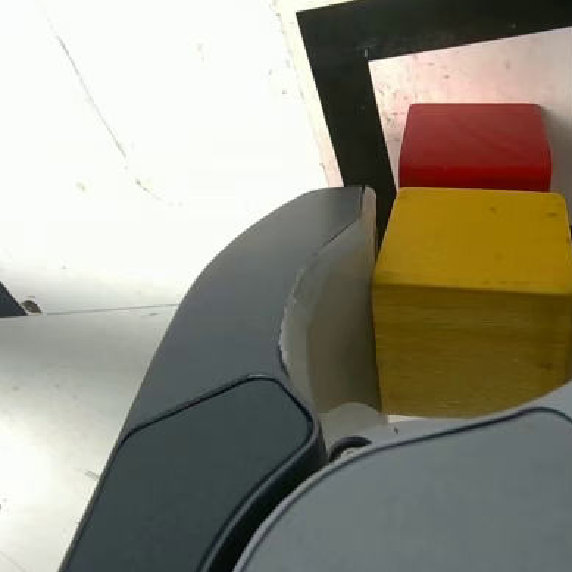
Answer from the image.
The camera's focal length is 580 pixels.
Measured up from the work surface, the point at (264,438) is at 13.6 cm.
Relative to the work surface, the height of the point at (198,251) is 0.0 cm.
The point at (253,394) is 13.0 cm above the work surface.
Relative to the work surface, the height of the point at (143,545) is 14.9 cm.
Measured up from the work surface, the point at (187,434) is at 13.6 cm.
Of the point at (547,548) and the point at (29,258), the point at (547,548) is higher.
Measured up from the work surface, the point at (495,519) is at 14.6 cm.
